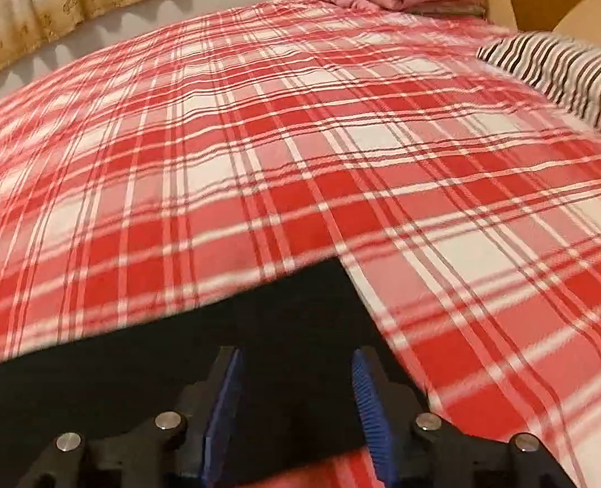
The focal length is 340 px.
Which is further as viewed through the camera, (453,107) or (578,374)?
(453,107)

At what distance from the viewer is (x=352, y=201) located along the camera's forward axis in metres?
0.276

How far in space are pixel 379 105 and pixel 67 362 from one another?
0.407 meters

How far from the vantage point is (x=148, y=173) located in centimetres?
33.0

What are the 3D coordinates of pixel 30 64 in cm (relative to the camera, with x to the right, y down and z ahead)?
(-168.2, -117.7, 143.7)

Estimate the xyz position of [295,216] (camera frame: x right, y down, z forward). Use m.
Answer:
(-0.004, -0.021, 0.270)

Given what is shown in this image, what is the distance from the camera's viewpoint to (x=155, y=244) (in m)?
0.263

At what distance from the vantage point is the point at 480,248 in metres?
0.228

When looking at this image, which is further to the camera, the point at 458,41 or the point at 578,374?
the point at 458,41

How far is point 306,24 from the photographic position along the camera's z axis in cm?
69.1

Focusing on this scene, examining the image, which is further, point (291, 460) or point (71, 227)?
point (71, 227)

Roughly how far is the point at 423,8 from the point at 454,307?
2.923 ft

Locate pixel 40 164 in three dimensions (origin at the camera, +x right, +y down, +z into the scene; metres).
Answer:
(-0.393, -0.130, 0.402)

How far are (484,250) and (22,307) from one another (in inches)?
15.38

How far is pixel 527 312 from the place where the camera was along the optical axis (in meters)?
0.182

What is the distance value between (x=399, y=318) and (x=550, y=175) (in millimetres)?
247

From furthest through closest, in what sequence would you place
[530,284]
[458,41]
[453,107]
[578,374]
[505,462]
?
[458,41] → [453,107] → [530,284] → [578,374] → [505,462]

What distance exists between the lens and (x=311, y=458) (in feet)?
0.469

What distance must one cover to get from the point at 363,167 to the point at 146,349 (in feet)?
0.767

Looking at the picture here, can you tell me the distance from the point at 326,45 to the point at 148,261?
20.21 inches

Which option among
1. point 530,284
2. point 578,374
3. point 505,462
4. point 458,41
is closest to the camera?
point 505,462

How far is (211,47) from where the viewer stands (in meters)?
0.640

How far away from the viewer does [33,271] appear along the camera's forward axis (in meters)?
0.257
